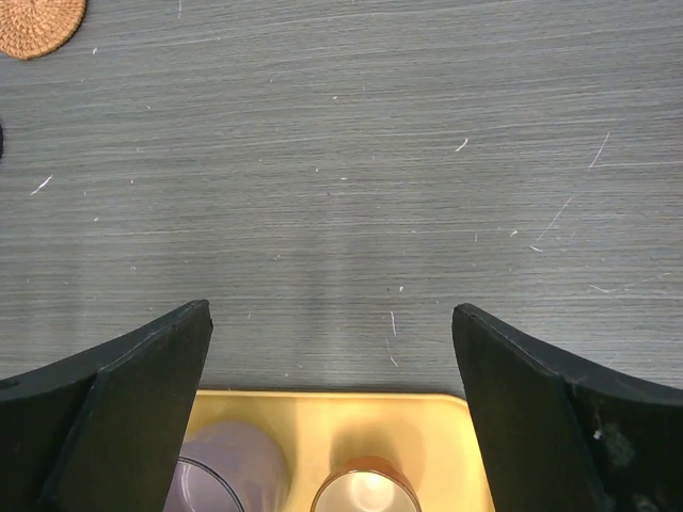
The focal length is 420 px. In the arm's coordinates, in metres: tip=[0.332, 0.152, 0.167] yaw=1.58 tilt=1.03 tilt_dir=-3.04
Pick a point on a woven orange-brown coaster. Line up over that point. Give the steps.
Woven orange-brown coaster: pixel (36, 27)
Where the gripper would land: (366, 317)
Gap right in the picture ≈ -0.281 m
Gap up in the picture ≈ 0.251 m
Picture right, in the arm's axes = (cos(yaw), sin(yaw)) = (cos(1.58), sin(1.58)) = (-0.009, 1.000)
Picture up, in the arm's axes = (-sin(yaw), cos(yaw)) = (-1.000, -0.009)
Move = gap right × picture right + gap up × picture up = -0.281 × (-0.009, 1.000) + 0.251 × (-1.000, -0.009) = (-0.248, -0.283) m
Goal = tip + move = (0.332, 0.152) + (-0.248, -0.283) = (0.084, -0.131) m
Distance to move = √((-0.248)² + (-0.283)²) = 0.376 m
Lined up to begin with (within 0.02 m)? 0.376 ≥ 0.02, so no
